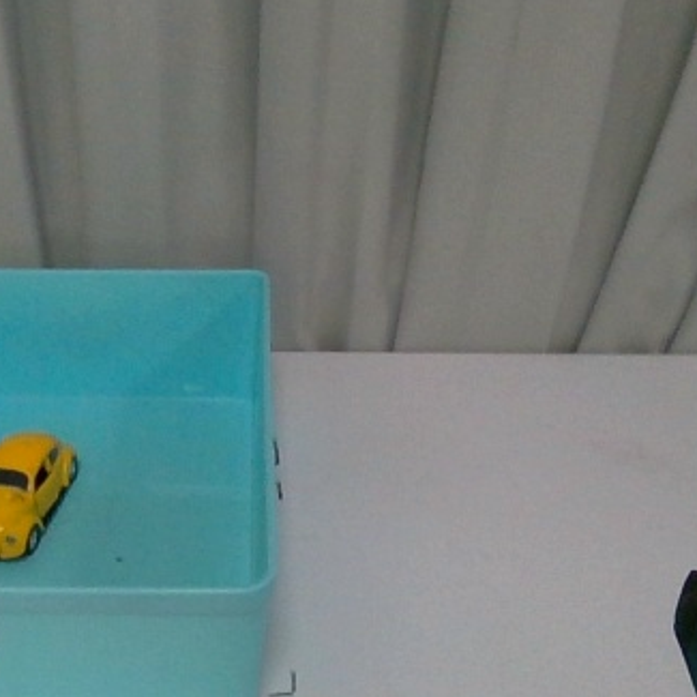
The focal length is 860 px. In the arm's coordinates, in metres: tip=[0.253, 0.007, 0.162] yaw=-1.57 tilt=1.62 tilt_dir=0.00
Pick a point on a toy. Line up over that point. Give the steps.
Toy: at (16, 494)
Going straight down, the gripper lands: below the image
Error right in the image ≈ -0.129 m
Error up in the image ≈ 0.319 m
Image right, in the arm's axes = (cos(yaw), sin(yaw)) = (cos(-1.57), sin(-1.57)) = (0.001, -1.000)
Image up, in the arm's axes = (-sin(yaw), cos(yaw)) = (1.000, 0.001)
Move = error right · image right + error up · image up = -0.129 · (0.001, -1.000) + 0.319 · (1.000, 0.001) = (0.319, 0.129) m
New position = tip + move = (0.253, 0.007) + (0.319, 0.129) = (0.572, 0.136) m
Distance to move = √(0.319² + 0.129²) = 0.344 m
Lined up already (within 0.02 m)? 0.344 ≥ 0.02, so no
